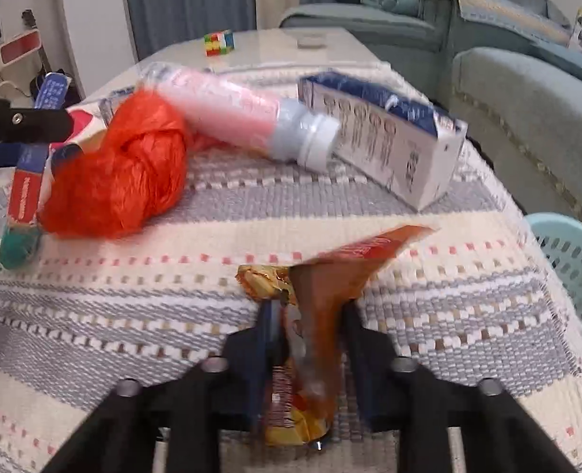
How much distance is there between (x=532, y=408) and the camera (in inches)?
3.30

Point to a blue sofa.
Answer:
[572, 130]

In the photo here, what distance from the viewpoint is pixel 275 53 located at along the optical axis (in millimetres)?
553

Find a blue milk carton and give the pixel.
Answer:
(387,140)

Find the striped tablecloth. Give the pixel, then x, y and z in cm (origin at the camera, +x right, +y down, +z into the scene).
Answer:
[453, 292], at (8.5, 2.9, 13.5)

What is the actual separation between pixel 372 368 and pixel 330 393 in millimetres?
30

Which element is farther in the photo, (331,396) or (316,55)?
(316,55)

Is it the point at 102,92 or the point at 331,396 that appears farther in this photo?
the point at 102,92

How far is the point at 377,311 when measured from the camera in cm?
13.3

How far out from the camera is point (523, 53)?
74.8 cm

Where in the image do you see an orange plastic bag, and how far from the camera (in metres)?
[120, 173], 0.167 metres

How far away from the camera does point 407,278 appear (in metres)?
0.144

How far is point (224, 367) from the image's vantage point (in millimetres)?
74

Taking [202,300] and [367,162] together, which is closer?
[202,300]

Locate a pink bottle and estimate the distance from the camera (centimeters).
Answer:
(244, 116), 18.7 centimeters

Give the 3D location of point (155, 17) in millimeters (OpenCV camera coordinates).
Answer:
(-1097, -1710, 1645)

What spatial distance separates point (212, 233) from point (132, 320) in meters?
0.071

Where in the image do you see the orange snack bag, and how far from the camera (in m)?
(315, 311), 0.098 m

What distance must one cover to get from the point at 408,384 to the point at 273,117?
173 millimetres

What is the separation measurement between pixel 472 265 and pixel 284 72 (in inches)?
15.95

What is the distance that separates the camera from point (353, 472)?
0.083 m

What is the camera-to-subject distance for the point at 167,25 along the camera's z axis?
171.6 cm

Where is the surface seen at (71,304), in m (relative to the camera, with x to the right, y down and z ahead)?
(-0.140, 0.042, 0.144)
